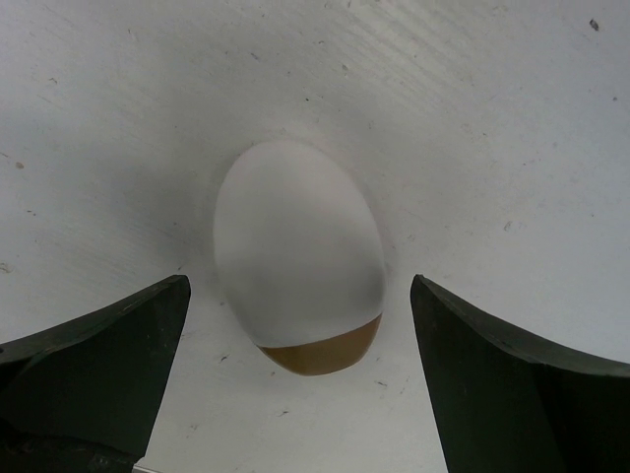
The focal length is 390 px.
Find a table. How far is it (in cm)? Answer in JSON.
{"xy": [492, 148], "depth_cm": 14.2}
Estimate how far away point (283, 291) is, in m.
0.159
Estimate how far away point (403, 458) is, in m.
0.237
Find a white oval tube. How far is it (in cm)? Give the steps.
Position in the image: (295, 266)
Edges: (218, 277), (379, 237)
Size in the image = sqrt((379 - 218)**2 + (277 - 237)**2) = 166 px
Actual size ~ 6.9 cm
Distance from the camera = focal length * actual size / size in the image = 390 * 6.9 / 166 = 16.2 cm
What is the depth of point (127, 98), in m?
0.127
